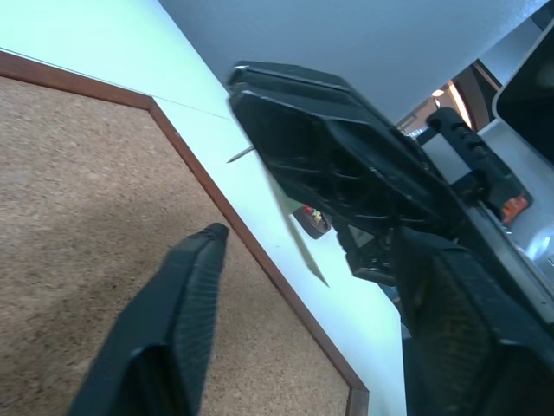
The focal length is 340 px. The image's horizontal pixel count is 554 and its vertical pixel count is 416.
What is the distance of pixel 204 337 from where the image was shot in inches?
2.96

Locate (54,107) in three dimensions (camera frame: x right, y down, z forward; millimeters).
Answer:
(-119, -56, 182)

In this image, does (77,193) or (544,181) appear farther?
(77,193)

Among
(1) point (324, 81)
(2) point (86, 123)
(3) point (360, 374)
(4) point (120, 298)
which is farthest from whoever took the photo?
(3) point (360, 374)

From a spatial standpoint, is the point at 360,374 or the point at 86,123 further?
the point at 360,374

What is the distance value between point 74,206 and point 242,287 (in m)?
0.116

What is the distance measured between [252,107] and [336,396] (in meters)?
0.233

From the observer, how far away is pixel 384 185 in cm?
9.2

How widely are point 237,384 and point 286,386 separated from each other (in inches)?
1.73

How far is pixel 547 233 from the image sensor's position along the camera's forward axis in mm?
107

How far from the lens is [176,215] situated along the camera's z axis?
217 millimetres

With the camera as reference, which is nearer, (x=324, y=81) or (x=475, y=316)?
(x=475, y=316)

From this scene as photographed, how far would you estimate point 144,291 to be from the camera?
68 millimetres

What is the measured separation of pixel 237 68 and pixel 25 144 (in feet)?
0.410

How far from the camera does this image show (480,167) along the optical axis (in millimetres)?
98

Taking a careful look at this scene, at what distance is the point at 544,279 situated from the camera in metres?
0.089

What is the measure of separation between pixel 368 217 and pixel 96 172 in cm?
14.5

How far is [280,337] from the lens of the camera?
9.11 inches

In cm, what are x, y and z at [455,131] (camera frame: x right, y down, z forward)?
(5.5, -2.4, 10.4)

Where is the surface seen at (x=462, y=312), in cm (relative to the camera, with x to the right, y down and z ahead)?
(3.5, 1.9, 6.4)

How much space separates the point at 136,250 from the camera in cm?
16.7

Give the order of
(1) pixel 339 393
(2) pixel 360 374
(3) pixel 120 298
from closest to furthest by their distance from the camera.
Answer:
(3) pixel 120 298 < (1) pixel 339 393 < (2) pixel 360 374

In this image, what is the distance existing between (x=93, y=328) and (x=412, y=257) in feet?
0.371
